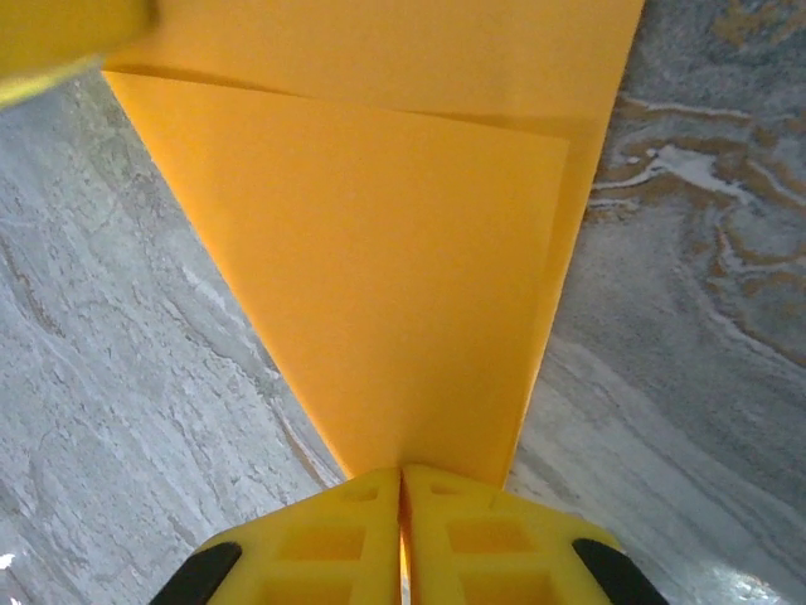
Q: Is the paper at (x=378, y=277) less than 0.03m away from the gripper tips or not?
A: no
